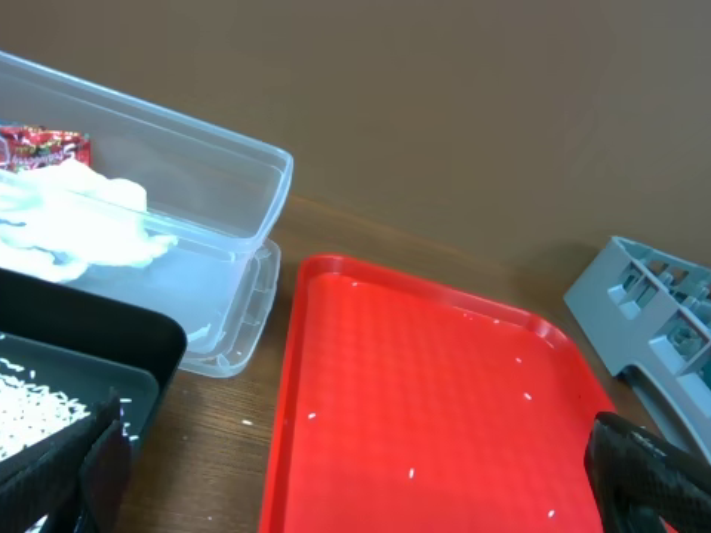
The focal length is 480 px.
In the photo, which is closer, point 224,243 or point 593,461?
point 593,461

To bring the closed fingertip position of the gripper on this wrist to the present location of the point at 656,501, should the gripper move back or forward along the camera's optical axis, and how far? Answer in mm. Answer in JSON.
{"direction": "back", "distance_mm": 22}

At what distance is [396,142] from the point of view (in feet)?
1.86

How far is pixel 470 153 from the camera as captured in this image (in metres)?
0.57

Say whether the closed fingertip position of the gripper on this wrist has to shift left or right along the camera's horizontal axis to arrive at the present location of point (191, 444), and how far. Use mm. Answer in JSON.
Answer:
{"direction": "left", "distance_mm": 93}

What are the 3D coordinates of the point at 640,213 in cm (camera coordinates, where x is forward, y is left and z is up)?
(59.9, -35.9, 6.6)

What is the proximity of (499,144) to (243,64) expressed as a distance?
0.30 metres

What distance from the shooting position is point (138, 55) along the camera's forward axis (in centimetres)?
52.4

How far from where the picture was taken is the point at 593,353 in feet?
1.75

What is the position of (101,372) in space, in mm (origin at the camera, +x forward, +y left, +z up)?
(289, 153, -64)

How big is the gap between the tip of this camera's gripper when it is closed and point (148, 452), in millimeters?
211

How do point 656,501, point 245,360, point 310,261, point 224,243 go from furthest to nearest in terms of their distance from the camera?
point 310,261
point 245,360
point 224,243
point 656,501

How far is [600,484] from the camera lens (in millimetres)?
89

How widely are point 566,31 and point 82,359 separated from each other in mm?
532

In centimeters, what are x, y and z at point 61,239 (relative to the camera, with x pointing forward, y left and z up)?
(33.7, 20.7, 1.9)

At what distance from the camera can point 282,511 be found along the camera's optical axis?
258 mm

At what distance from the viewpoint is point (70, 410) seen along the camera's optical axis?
26.2 centimetres

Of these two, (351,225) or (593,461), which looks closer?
(593,461)

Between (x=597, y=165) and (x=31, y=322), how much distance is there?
579 millimetres

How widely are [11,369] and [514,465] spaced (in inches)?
13.02

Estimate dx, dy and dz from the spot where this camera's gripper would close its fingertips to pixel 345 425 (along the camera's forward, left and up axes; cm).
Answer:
(22.8, 0.6, -7.3)

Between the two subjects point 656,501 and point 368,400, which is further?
point 368,400

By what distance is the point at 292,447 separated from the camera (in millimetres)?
294

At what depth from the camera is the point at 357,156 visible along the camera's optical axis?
1.891 feet

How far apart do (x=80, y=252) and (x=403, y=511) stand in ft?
0.91

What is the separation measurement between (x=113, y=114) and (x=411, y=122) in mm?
308

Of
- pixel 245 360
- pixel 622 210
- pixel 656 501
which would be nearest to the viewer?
pixel 656 501
